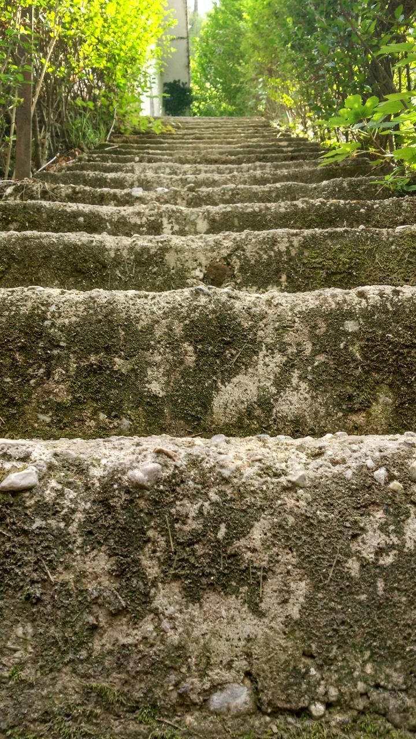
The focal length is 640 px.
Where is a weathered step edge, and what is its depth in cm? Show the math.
Location: (201, 194)
Edges: (3, 197), (391, 191)
Span in the image = √((391 - 3)² + (197 - 191)²) = 388 px
True span ≈ 105.0 cm
Depth = focal length × true span / span in the image = 640 × 105.0 / 388 = 173.2 cm
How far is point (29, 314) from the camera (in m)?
1.09
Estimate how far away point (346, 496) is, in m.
0.87
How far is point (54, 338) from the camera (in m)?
1.08
